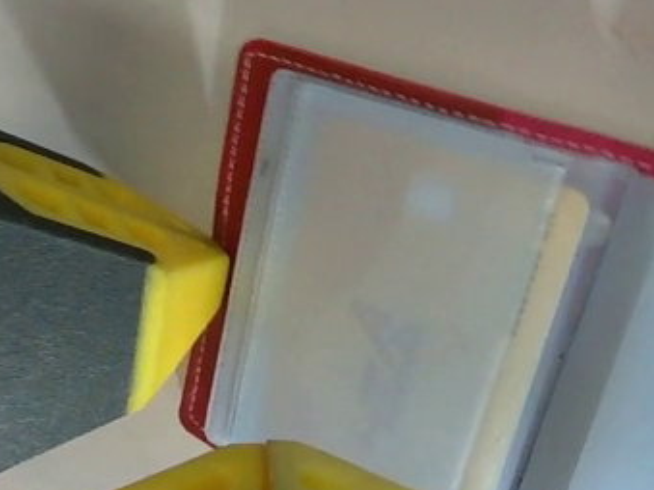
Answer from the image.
- the point at (377, 409) observed depth: 161 mm.
- nearest pick (the point at (629, 147), the point at (120, 425)): The point at (629, 147).
- distance from camera to the point at (27, 301): 131 mm.
- farther target (the point at (191, 218), the point at (498, 226)): The point at (191, 218).
- camera range to the point at (274, 29): 162 mm.
